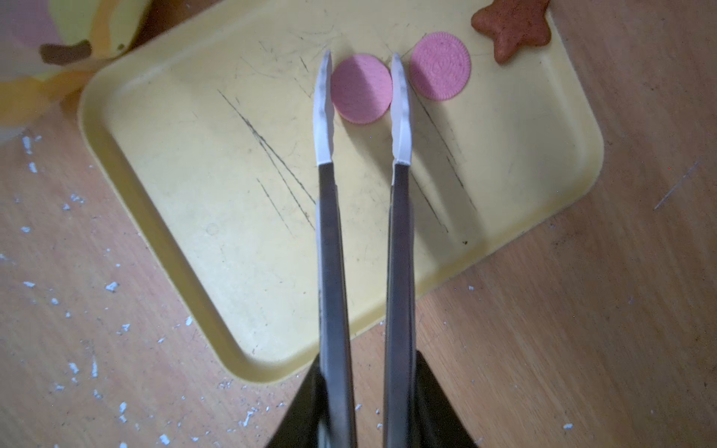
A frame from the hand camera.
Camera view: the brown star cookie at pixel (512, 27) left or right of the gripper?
right
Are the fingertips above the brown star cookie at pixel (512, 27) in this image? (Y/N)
N
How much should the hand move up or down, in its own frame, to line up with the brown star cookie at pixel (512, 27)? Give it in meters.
up by 0.121 m
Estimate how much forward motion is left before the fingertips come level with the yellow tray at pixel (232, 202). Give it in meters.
0.098 m
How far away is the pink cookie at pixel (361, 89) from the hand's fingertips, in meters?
0.152 m
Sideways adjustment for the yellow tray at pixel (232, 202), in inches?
left by 3.6 in
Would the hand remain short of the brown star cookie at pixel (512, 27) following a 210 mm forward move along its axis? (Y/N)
N
